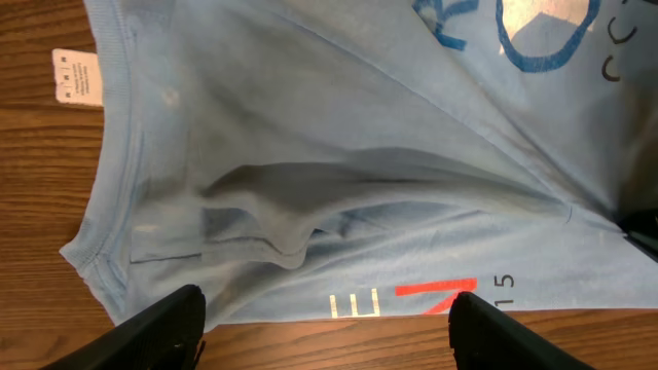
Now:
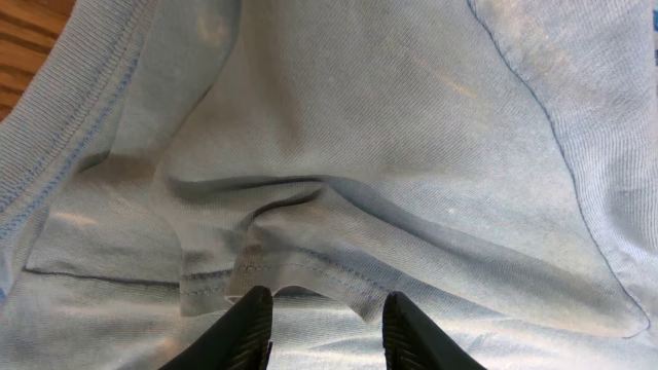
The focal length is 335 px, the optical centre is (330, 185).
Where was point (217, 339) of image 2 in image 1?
on the gripper
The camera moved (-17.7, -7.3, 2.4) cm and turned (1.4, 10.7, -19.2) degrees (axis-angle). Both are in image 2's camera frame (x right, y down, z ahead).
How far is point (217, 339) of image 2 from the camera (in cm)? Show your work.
Match in image 1: it moves with the camera, so can't triangulate
Depth by eye: about 6.3 cm
